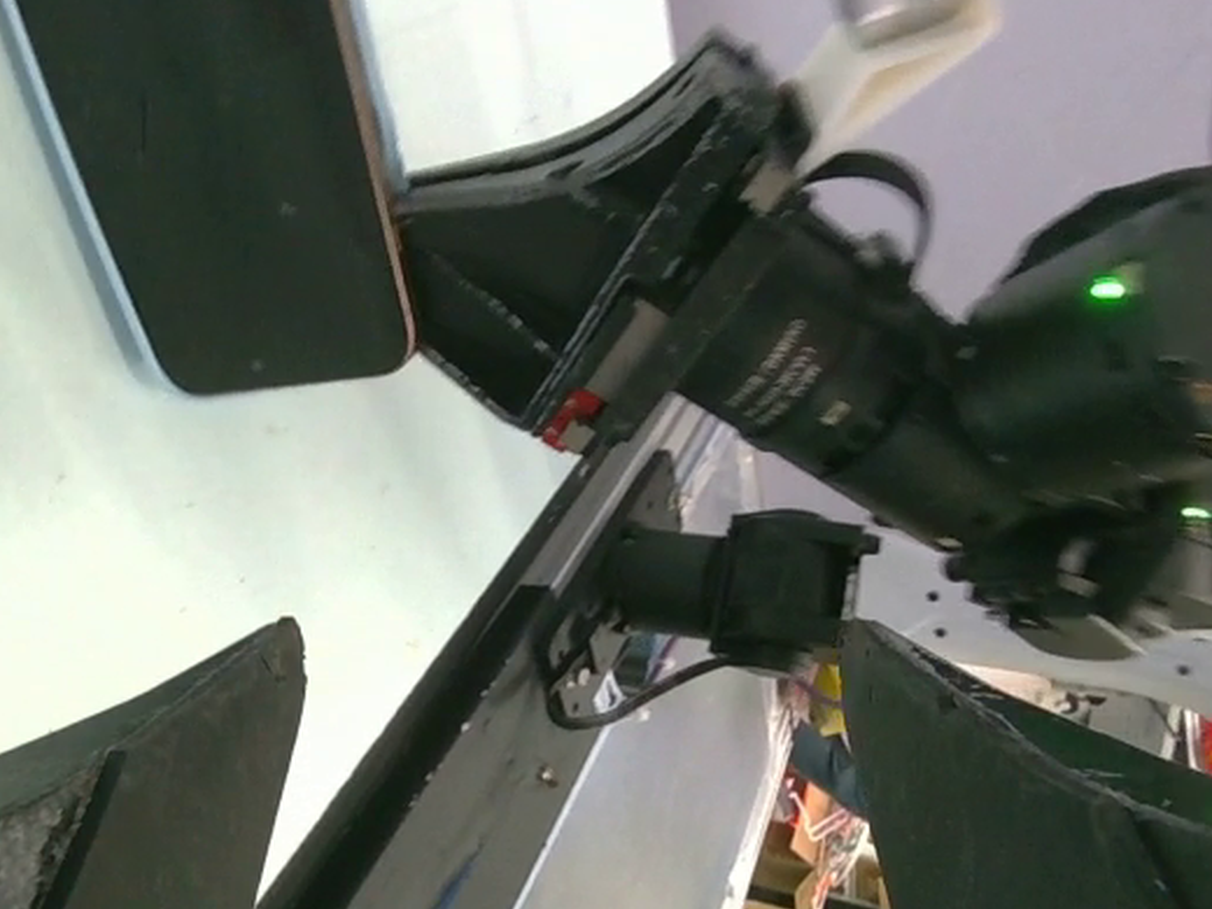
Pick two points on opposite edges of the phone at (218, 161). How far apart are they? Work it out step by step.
True span ≈ 8.7 cm
Opposite edges: (70, 200), (386, 119)
Apparent span = sqrt((386 - 70)^2 + (200 - 119)^2) = 326 px
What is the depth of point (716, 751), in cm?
81.2
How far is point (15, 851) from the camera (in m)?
0.074
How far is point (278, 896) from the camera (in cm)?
32.8
